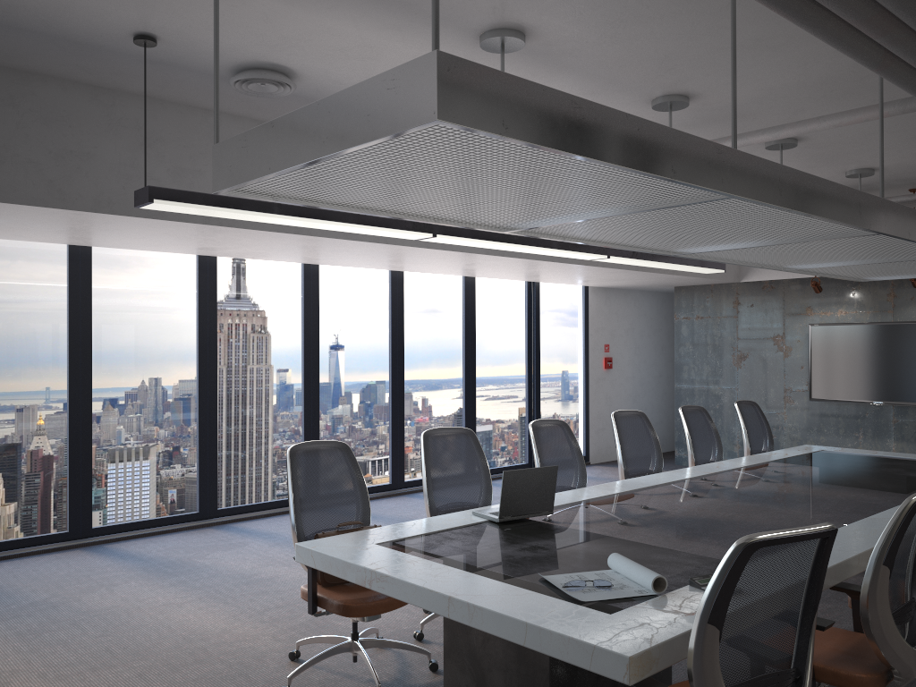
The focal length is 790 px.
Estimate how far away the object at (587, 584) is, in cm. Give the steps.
Endpoints: (563, 584), (612, 583)
Physical span: about 19.0 cm
Span in pixels = sqrt((612 - 563)^2 + (584 - 583)^2) = 49 px
Distance from the camera = focal length * physical span / span in pixels = 790 * 19.0 / 49 = 306.3 cm
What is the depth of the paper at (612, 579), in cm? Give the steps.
Endpoints: (552, 584), (658, 573)
Physical span: about 41.6 cm
Span in pixels = sqrt((658 - 552)^2 + (584 - 573)^2) = 107 px
Distance from the camera = focal length * physical span / span in pixels = 790 * 41.6 / 107 = 307.1 cm
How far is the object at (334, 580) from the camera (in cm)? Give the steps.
Endpoints: (346, 521), (346, 582)
Physical span: about 32.1 cm
Span in pixels = 582 - 521 = 61 px
Distance from the camera = focal length * physical span / span in pixels = 790 * 32.1 / 61 = 415.7 cm
